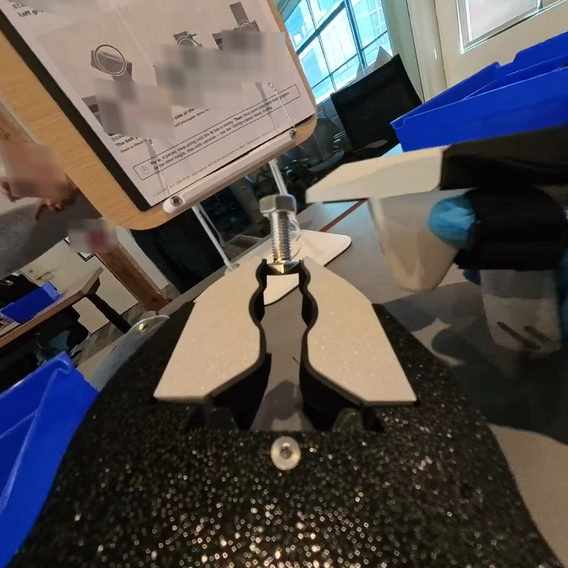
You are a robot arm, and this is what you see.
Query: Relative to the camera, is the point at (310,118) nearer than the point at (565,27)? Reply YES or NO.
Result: YES.
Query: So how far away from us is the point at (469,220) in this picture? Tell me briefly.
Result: About 9.3 cm.
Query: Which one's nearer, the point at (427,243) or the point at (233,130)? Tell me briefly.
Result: Closer: the point at (427,243)
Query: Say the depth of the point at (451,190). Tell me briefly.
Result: Approximately 9.9 cm.
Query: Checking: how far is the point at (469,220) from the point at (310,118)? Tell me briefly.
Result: Roughly 37.0 cm in a straight line.
